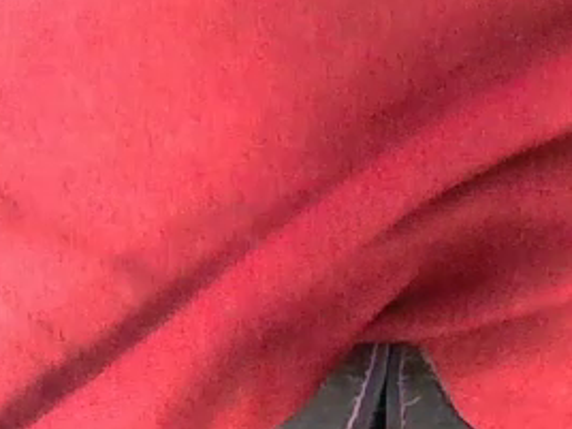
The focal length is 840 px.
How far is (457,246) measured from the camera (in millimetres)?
129

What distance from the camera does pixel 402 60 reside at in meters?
0.119

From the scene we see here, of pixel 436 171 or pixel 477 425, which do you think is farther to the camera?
pixel 477 425

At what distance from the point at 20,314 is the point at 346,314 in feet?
0.173

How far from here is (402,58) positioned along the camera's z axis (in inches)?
4.69

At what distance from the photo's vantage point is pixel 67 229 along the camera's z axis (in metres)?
0.136

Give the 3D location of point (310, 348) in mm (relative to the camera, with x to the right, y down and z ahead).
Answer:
(4, 22, 139)

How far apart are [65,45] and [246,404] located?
0.063 metres

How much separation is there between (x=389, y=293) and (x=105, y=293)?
0.046 metres

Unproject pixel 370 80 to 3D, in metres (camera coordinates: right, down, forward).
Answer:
(0.012, -0.019, 0.121)

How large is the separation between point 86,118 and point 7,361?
46 millimetres

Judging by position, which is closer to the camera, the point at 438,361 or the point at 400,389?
the point at 400,389

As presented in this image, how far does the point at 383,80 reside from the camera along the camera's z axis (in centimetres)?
12.1

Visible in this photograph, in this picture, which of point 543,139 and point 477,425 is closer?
point 543,139

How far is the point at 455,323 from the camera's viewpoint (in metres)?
0.135

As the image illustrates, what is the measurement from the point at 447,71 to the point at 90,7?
0.051 metres

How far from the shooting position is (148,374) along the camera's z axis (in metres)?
0.139

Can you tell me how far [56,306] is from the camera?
14.1 cm

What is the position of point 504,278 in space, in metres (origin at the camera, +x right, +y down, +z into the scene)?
(0.035, 0.010, 0.130)

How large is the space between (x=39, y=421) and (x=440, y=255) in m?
0.073

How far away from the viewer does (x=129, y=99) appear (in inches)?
4.98
